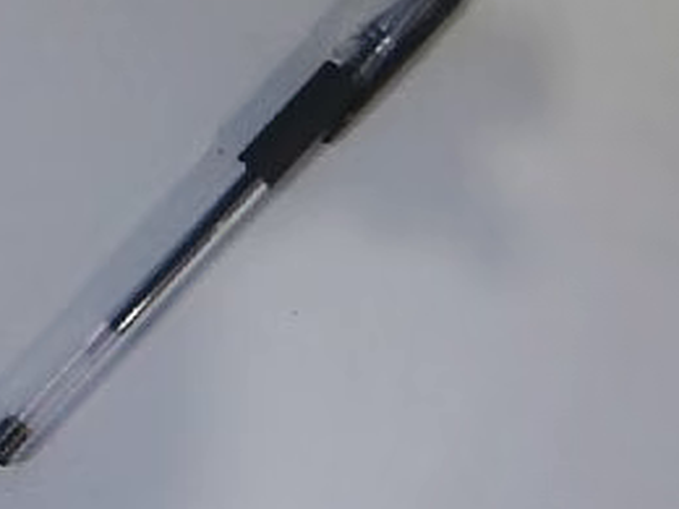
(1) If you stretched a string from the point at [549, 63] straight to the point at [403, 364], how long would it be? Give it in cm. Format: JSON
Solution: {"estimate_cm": 7.6}
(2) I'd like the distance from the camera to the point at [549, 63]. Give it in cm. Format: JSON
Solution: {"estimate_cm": 29.6}
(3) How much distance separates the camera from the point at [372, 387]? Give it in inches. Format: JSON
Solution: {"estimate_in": 11.3}
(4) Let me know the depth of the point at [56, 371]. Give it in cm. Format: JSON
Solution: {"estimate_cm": 27.9}
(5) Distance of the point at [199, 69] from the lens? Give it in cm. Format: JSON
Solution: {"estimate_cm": 28.7}
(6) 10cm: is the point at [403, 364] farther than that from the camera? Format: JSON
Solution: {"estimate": true}
